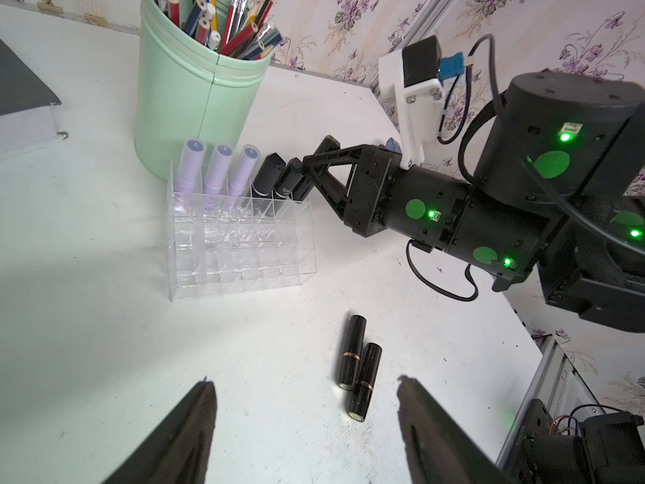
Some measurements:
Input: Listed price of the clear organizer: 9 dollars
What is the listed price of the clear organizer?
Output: The listed price of the clear organizer is 9 dollars.
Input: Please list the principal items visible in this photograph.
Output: Green pencil cup, clear organizer, purple and black tubes, robot arm
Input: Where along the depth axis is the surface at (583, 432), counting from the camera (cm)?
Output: 37.2 cm.
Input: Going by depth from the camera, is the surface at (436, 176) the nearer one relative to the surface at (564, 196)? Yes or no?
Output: No
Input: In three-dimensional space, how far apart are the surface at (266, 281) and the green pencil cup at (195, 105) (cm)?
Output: My estimate is 17.7 cm.
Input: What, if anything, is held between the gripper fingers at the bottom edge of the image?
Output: Nothing
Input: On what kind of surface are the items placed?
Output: The items are placed on a white tabletop.
